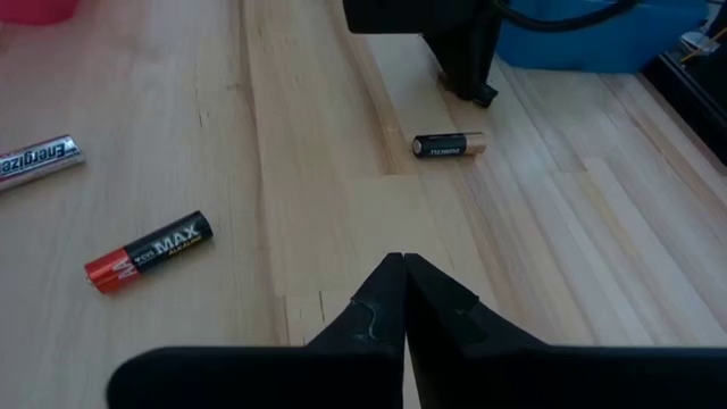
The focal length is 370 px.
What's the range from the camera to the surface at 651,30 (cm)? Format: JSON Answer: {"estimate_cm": 31.6}
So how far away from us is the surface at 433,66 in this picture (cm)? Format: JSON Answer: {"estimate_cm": 29.6}
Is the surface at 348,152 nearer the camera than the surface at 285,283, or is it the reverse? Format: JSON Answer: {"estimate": "surface at 285,283"}
